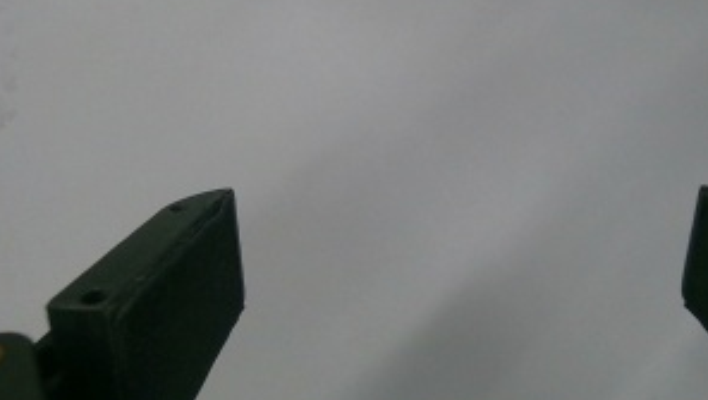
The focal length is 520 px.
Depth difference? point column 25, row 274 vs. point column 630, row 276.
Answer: It's 63 mm deeper.
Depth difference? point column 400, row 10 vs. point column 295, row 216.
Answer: It's 34 mm deeper.
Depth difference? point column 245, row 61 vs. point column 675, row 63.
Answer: It's 60 mm deeper.
